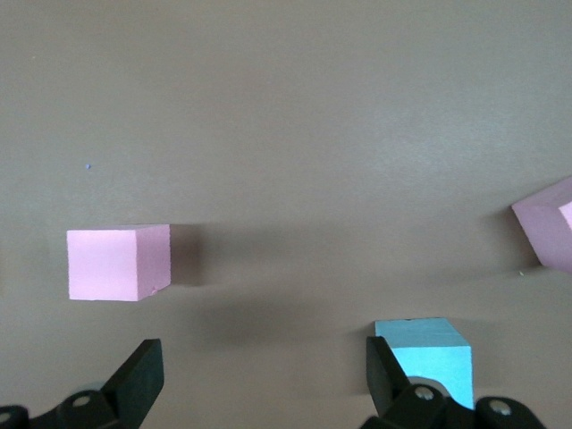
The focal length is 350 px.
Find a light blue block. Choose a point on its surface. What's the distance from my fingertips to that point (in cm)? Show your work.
Where the fingertips would meet: at (265, 341), depth ≈ 16.4 cm
Light blue block: at (430, 349), depth ≈ 25.8 cm
Forward = object depth - fingertip depth = 25.8 - 16.4 = 9.4 cm
Right of the fingertips ≈ 11.8 cm
Down from the fingertips ≈ 4.0 cm
Total distance = √(forward² + right² + down²) = √(9.4² + 11.8² + 4.0²) = 15.6 cm
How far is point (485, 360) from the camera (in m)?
0.31
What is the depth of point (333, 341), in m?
0.32
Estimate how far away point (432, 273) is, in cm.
30.8
